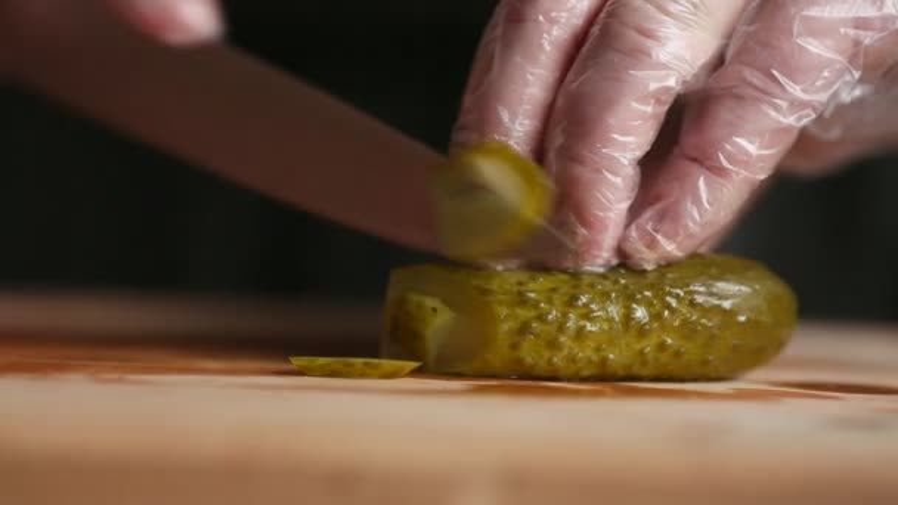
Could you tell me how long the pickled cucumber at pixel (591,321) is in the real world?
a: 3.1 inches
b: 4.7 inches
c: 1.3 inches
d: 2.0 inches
a: 3.1 inches
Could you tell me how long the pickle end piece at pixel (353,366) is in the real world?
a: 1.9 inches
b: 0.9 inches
b: 0.9 inches
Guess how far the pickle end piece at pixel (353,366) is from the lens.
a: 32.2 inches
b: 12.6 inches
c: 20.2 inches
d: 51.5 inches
b: 12.6 inches
